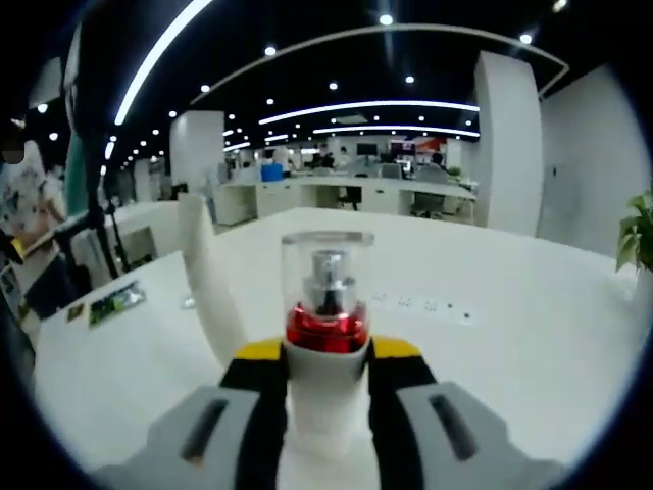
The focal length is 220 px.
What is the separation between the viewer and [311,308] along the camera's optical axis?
84 mm

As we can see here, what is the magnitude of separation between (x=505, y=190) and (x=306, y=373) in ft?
8.234

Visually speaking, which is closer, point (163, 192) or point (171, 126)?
point (171, 126)

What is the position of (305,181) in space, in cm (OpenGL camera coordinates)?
(-28.0, 82.5, -273.4)

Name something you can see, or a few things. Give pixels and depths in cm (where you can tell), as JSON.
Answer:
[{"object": "white tube", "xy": [209, 286], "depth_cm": 12.1}, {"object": "white pump bottle", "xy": [327, 296], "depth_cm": 8.3}, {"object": "sachet", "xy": [112, 303]}]

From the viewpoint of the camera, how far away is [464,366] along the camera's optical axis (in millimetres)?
172

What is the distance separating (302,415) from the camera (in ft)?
0.310

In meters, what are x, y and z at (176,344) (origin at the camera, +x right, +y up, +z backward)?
(-0.203, -0.136, -0.210)

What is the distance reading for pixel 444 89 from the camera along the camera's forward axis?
9.648 feet

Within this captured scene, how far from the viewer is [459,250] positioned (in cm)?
48.0

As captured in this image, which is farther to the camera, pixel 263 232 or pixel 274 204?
pixel 274 204

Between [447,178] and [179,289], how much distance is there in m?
3.517

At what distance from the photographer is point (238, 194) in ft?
11.308

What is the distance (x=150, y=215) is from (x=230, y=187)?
203.9 centimetres

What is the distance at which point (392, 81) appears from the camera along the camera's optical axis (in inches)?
121.74

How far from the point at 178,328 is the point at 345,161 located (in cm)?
548.7

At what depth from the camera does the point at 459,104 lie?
315.1cm

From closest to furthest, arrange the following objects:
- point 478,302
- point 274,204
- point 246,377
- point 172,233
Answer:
point 246,377, point 478,302, point 172,233, point 274,204
